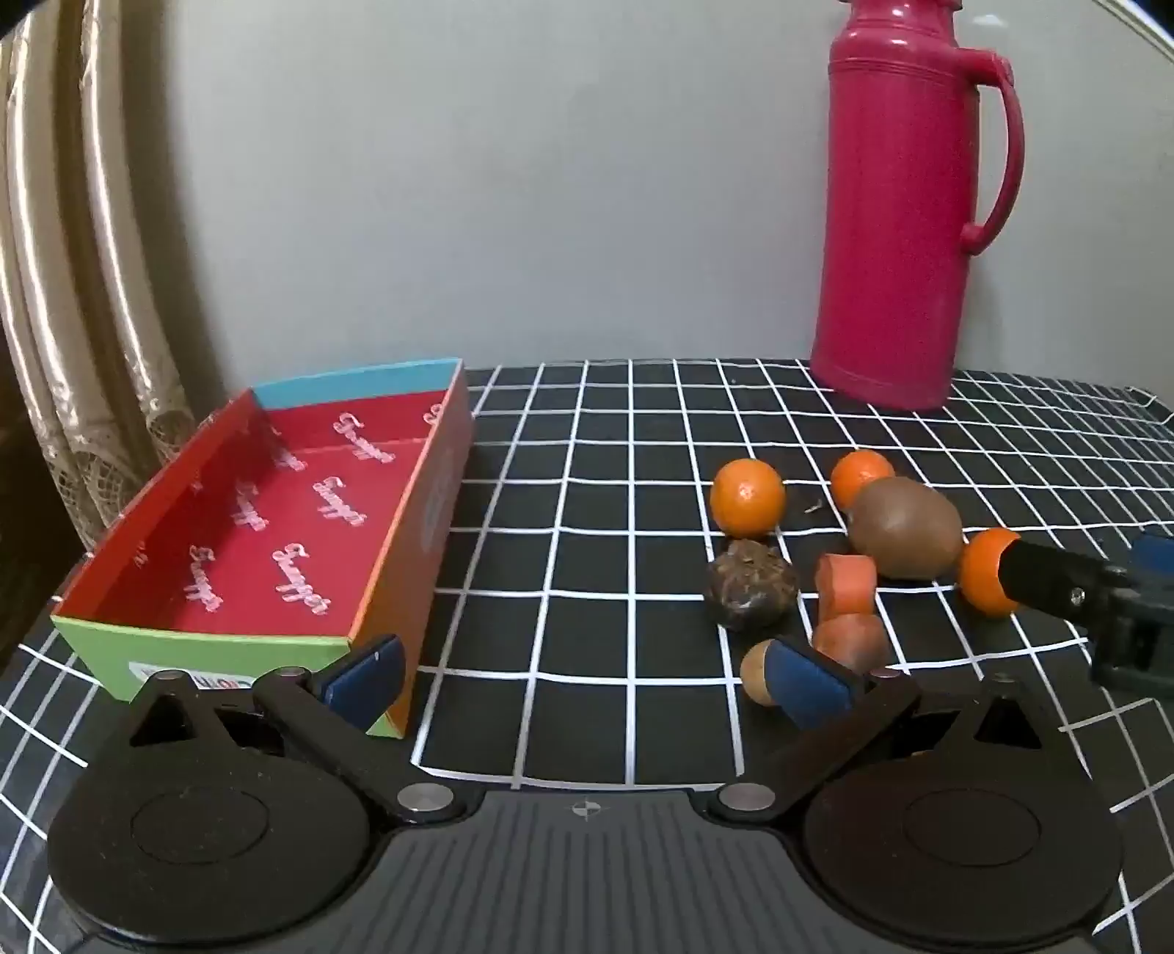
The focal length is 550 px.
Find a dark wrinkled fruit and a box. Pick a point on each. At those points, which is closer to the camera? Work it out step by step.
Dark wrinkled fruit: pixel (752, 584), depth ≈ 21.5 cm
Box: pixel (291, 534), depth ≈ 28.8 cm
Comparison: 21.5 < 28.8
Answer: dark wrinkled fruit
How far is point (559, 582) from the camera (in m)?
0.25
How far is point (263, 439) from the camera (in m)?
0.35
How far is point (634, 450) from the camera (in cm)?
35.0
